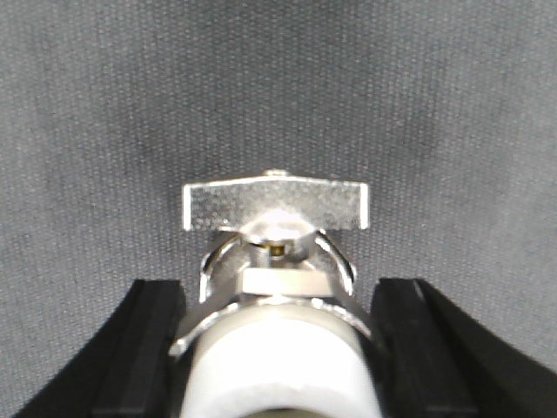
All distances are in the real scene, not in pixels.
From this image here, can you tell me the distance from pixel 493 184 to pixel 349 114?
2.43 inches

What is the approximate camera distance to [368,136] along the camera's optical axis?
6.18 inches

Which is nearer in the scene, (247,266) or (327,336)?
(327,336)

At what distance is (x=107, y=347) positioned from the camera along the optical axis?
8.2 centimetres

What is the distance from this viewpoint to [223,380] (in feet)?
0.250

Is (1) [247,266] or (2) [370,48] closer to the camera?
(1) [247,266]

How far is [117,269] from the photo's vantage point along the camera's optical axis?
0.166m

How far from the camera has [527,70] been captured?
0.499 ft

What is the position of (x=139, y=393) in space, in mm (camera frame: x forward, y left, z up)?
(73, 23, -34)

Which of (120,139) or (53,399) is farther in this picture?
(120,139)

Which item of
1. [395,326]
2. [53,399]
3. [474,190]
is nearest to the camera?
[53,399]

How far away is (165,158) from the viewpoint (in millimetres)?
154

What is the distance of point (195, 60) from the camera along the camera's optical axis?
14.5cm

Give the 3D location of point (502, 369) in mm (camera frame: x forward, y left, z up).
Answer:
(73, -38, -29)

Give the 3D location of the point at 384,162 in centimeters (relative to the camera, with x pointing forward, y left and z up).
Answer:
(16.0, -3.9, 1.2)

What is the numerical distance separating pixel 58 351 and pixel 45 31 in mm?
122

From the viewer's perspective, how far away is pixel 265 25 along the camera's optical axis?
0.469 ft

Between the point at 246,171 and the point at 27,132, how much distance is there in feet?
0.255

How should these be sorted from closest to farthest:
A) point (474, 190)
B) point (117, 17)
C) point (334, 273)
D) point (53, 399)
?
point (53, 399) < point (334, 273) < point (117, 17) < point (474, 190)

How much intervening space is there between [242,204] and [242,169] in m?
0.055

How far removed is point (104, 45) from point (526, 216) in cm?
16.6

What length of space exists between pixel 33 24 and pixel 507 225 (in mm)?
184

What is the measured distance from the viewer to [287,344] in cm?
8.1
